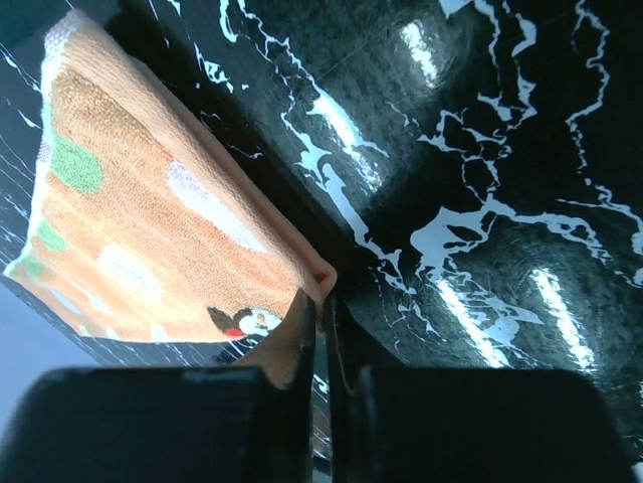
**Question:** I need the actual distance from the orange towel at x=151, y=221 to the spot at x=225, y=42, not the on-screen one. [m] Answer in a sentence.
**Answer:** A straight line from the orange towel at x=151, y=221 to the spot at x=225, y=42 would be 0.093m long.

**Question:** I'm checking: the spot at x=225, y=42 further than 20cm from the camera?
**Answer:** No

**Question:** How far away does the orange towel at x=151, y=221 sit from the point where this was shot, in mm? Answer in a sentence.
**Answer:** Along the camera's viewing axis, the orange towel at x=151, y=221 is 164mm out.

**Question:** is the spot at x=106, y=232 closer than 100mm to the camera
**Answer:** No

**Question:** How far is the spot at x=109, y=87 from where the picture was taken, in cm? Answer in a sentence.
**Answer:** From the lens, the spot at x=109, y=87 is about 11.5cm away.

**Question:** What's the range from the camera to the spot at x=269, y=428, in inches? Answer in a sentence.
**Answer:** The z-distance from the camera to the spot at x=269, y=428 is 1.7in.

